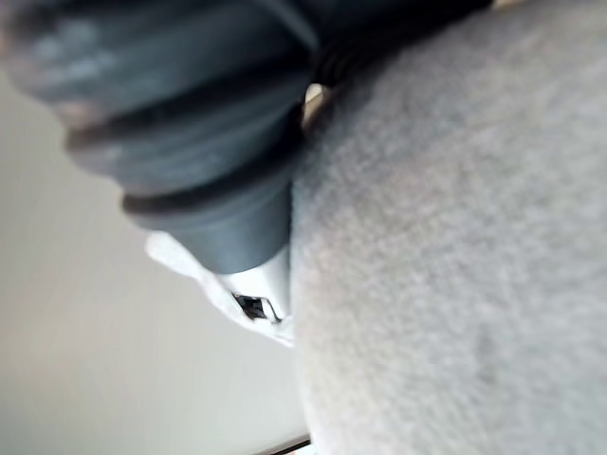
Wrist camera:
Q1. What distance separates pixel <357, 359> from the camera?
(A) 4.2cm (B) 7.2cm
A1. B

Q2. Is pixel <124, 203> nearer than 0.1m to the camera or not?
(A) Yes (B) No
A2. A

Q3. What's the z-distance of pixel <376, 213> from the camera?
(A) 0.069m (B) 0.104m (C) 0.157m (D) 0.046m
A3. A

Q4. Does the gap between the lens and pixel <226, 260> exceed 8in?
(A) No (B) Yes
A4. A

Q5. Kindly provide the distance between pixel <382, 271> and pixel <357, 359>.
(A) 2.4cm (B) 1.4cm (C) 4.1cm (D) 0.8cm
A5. A

